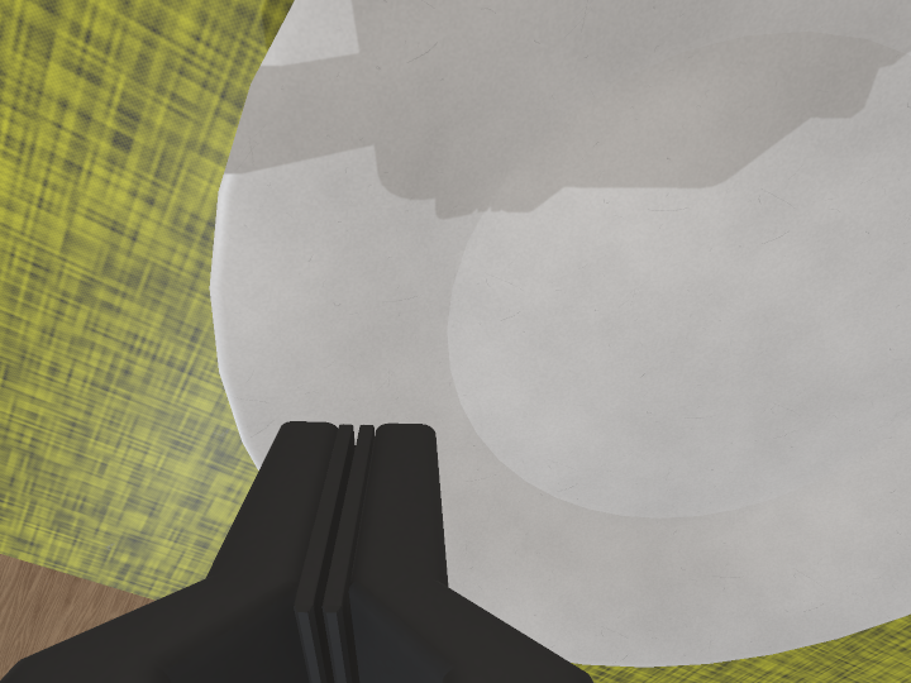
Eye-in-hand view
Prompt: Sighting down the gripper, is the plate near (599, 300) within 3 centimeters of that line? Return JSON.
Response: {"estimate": false}

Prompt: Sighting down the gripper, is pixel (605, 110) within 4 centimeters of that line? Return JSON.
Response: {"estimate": false}

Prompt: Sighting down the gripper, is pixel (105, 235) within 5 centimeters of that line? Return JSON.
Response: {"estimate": false}

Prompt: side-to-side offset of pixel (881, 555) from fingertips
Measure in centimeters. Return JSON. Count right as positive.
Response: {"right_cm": 14.7}

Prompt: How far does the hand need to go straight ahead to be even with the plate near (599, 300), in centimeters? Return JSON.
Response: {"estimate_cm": 7.5}

